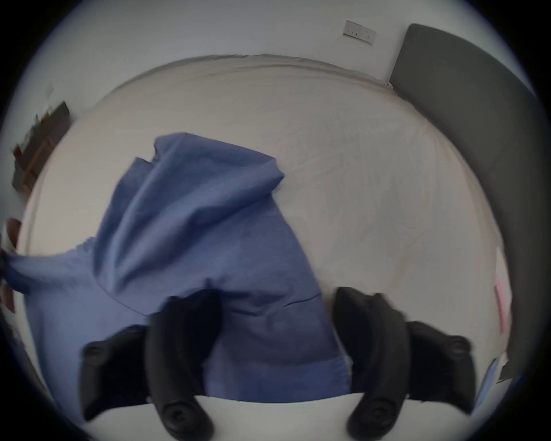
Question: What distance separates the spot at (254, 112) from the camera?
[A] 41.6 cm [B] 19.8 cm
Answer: B

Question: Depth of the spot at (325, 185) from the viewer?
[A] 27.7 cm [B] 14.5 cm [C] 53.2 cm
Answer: B

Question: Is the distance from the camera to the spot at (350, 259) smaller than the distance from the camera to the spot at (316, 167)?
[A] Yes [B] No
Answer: A

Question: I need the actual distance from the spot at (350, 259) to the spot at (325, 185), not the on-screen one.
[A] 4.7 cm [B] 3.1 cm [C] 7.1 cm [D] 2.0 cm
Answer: C

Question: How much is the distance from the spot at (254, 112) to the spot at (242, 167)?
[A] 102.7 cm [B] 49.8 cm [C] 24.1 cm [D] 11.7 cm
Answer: D

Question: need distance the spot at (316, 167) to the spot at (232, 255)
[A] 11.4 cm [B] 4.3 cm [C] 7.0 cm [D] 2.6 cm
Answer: A

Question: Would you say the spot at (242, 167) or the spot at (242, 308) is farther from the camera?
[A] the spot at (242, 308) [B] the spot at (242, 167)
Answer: B

